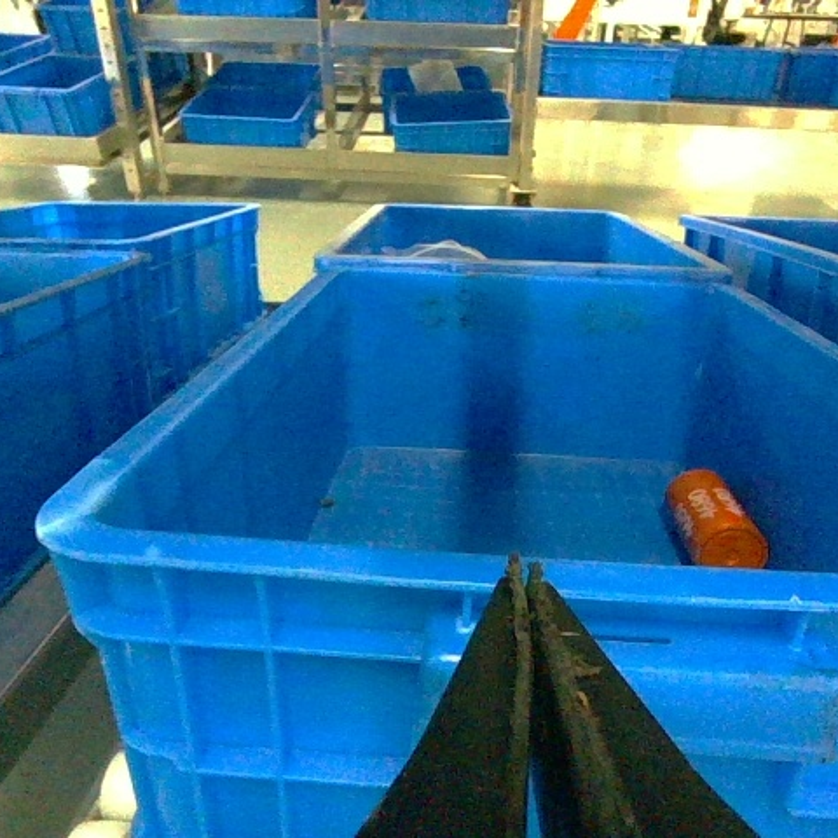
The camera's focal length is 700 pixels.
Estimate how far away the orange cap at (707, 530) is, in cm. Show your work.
Real size ≈ 4.3 cm
Edge pixels: (685, 547), (742, 506)
Apparent size = √((742 - 685)² + (547 - 506)²) = 70 px
Depth = focal length × real size / apparent size = 700 × 4.3 / 70 = 43.0 cm
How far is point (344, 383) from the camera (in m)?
0.583
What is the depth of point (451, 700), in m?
0.073
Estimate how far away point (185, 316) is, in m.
0.732
